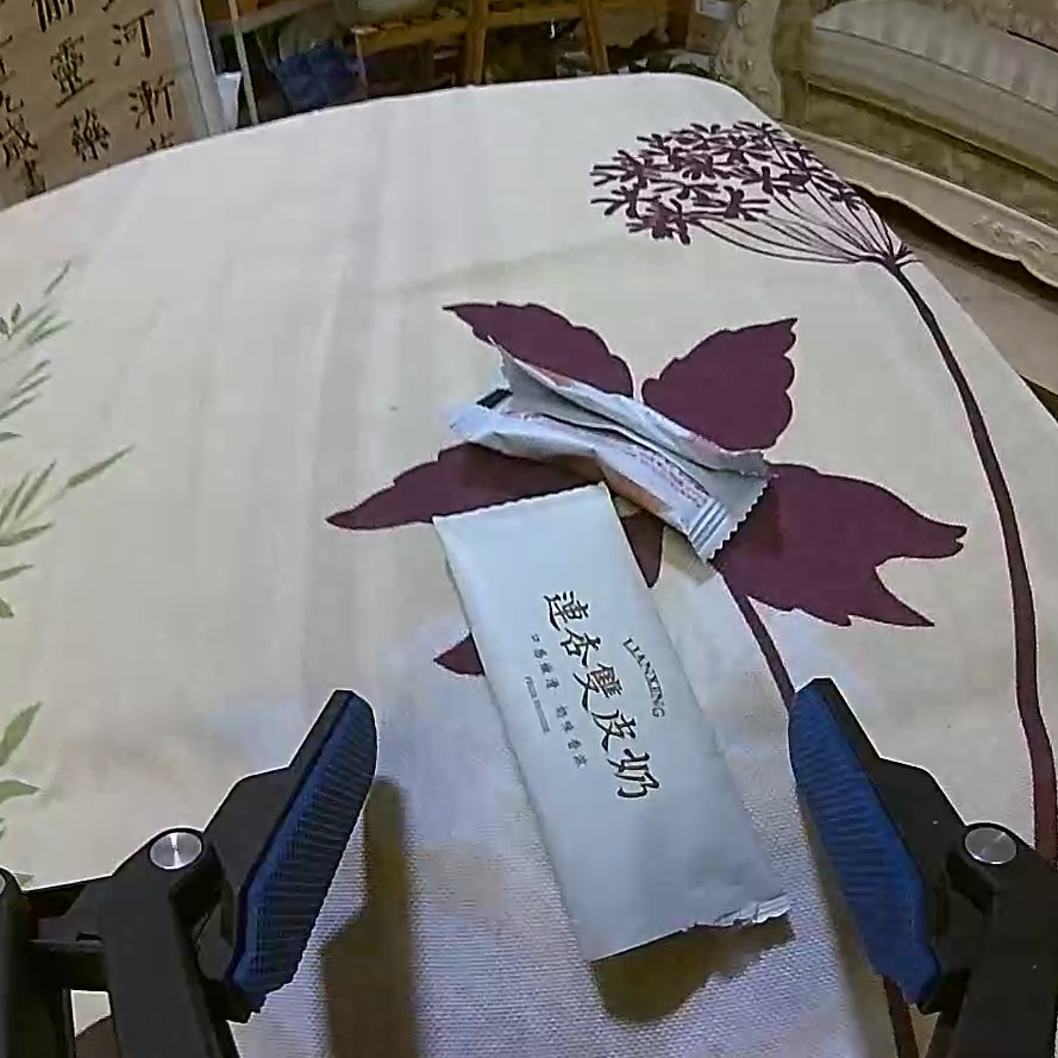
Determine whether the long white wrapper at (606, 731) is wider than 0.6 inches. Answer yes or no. Yes.
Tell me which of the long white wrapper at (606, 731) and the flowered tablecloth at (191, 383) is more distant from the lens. flowered tablecloth
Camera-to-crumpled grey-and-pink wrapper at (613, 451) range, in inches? 6.0
